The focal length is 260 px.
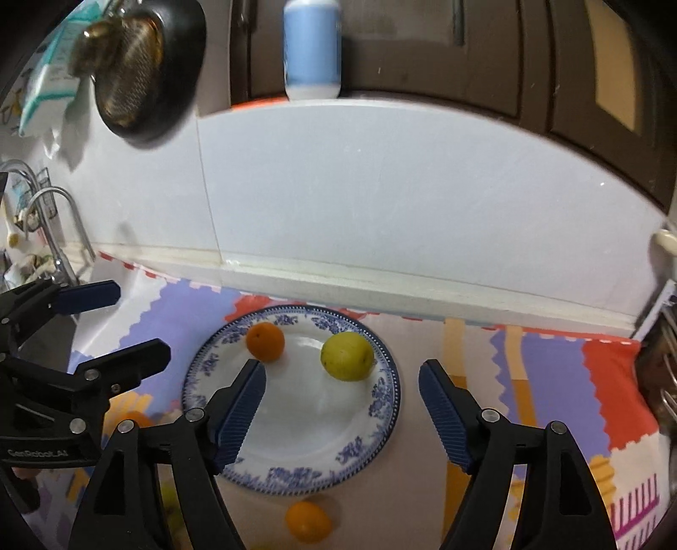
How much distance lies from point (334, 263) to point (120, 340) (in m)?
0.33

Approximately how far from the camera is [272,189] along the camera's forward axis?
260 mm

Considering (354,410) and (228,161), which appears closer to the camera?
(354,410)

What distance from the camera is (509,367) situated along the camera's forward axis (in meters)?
0.25

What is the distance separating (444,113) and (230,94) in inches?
10.41

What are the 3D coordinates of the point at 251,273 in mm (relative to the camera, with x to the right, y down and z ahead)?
(-117, -23, 322)

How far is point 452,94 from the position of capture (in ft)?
0.68

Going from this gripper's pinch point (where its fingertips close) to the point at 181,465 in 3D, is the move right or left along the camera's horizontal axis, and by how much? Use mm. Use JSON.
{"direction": "left", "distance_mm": 44}

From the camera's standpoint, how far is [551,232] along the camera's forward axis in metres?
0.21

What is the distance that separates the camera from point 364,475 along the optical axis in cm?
17.4

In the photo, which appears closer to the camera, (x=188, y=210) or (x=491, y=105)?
(x=491, y=105)

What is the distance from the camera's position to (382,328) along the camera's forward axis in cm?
29.4

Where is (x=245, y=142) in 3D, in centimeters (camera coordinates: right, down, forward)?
(-10.2, -15.6, 22.9)

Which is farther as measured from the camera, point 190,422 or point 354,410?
point 354,410

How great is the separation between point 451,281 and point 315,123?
224 mm

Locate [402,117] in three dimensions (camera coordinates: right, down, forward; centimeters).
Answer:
(5.3, -15.4, 18.9)

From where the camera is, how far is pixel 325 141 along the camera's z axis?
218mm

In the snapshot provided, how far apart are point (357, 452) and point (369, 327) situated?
0.475ft

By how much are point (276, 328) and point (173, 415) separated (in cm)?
14.7

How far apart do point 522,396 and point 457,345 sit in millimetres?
103

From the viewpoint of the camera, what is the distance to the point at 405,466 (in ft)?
0.59

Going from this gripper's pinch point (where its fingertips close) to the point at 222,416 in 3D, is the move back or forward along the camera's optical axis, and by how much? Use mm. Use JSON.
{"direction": "back", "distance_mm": 58}

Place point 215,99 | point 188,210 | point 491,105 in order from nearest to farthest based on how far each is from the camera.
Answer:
1. point 491,105
2. point 215,99
3. point 188,210

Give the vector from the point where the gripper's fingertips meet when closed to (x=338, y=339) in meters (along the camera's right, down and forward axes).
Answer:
(-0.005, 0.008, 0.108)

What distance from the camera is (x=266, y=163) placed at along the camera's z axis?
0.792ft

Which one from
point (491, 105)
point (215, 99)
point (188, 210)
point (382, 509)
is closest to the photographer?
point (382, 509)

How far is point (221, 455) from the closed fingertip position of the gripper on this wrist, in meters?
0.08
